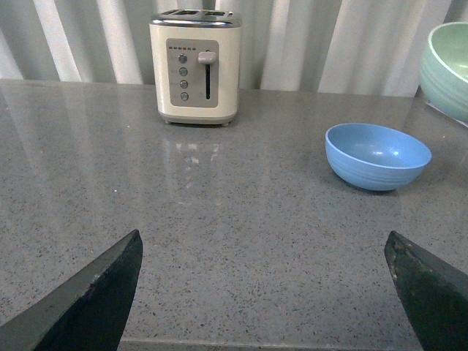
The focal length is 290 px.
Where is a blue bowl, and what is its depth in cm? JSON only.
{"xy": [378, 155], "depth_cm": 44.1}
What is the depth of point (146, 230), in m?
0.315
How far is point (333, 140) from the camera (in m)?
0.428
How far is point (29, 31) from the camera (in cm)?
74.8
